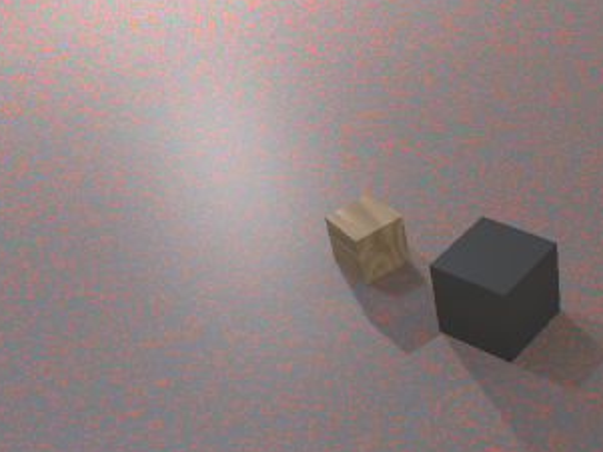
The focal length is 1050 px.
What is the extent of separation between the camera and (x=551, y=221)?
742mm

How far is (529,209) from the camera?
0.759m

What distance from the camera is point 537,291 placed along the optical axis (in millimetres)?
635

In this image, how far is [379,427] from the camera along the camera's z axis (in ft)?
2.030
